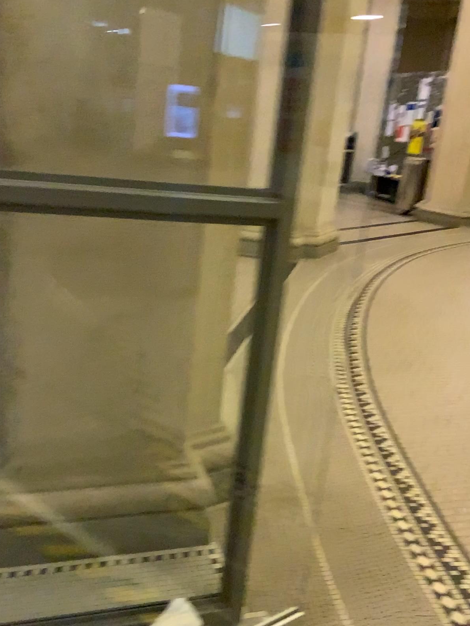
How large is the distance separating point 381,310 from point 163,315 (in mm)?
3120

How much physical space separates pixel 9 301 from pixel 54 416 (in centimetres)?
37

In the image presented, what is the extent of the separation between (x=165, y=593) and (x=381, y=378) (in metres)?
2.01

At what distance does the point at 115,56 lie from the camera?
1.60 meters

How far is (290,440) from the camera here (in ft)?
9.02

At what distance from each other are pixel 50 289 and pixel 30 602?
878mm

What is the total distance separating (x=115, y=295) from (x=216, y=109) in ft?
1.94

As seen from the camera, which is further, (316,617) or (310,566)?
(310,566)

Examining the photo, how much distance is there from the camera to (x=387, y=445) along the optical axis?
9.08 ft

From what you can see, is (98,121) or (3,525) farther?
(3,525)

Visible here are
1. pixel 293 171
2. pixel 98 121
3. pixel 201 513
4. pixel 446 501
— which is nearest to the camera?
pixel 293 171

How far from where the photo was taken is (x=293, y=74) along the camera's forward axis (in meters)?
1.32

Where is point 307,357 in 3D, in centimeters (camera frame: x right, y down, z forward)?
(43, 26, 368)

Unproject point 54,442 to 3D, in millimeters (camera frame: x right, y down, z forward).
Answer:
(-546, 392, 1885)

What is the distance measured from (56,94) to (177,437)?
1063 millimetres

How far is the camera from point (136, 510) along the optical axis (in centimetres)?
196

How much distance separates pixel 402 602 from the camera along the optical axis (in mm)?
1848

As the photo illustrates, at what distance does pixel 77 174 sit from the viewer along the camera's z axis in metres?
1.63

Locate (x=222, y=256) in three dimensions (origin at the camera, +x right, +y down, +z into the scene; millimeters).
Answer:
(-42, -184, 2069)

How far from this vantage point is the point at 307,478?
8.06 ft

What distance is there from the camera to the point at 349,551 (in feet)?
6.72

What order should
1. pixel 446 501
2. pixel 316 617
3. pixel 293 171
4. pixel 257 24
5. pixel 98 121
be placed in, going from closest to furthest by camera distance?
pixel 293 171 → pixel 98 121 → pixel 316 617 → pixel 257 24 → pixel 446 501

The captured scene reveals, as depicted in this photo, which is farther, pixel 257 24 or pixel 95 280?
pixel 257 24
